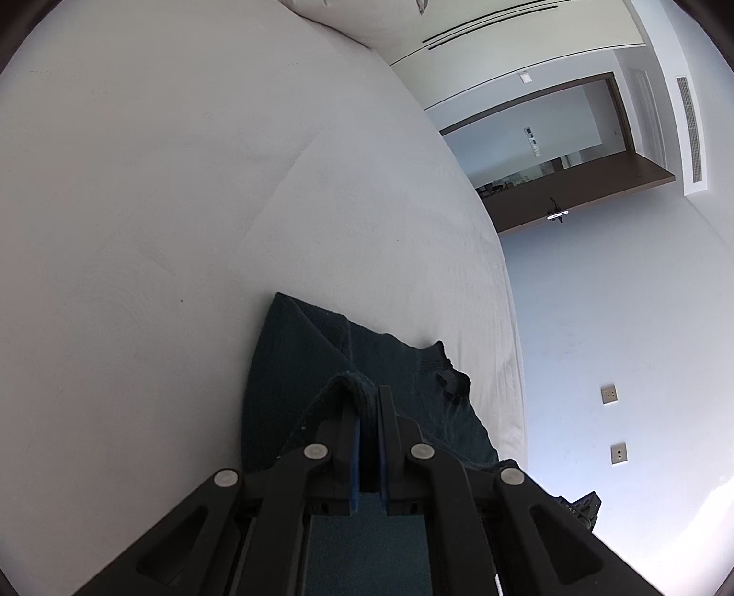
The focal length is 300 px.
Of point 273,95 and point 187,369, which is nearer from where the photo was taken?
point 187,369

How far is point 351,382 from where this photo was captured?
4.34 inches

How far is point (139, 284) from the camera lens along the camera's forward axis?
0.393 ft

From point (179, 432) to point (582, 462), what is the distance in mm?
1606

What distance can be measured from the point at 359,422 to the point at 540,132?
3.63 m

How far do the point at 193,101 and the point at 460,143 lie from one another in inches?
125.23

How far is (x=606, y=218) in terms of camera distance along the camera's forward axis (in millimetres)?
1615

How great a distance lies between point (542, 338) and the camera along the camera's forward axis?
153.5 cm

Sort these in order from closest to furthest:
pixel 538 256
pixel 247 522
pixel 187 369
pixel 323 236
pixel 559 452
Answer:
1. pixel 247 522
2. pixel 187 369
3. pixel 323 236
4. pixel 559 452
5. pixel 538 256

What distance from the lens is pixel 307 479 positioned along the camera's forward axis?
6.6cm

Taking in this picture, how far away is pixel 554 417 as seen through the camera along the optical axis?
1.22 metres

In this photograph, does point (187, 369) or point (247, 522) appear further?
point (187, 369)

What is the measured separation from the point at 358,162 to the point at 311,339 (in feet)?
0.90

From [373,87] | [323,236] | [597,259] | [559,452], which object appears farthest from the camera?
[597,259]

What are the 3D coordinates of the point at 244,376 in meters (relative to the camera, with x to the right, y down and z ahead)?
(-0.072, 0.045, 0.157)

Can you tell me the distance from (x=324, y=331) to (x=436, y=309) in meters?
0.24

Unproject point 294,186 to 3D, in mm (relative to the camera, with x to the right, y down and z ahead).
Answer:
(-65, -101, 247)

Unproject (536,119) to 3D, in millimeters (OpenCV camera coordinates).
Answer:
(1791, -1940, 2333)

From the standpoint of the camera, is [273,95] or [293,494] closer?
[293,494]

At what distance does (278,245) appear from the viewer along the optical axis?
21.1cm

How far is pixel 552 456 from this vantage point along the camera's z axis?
110.6 cm

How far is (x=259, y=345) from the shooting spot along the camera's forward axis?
169 mm

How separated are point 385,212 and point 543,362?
152.9 cm
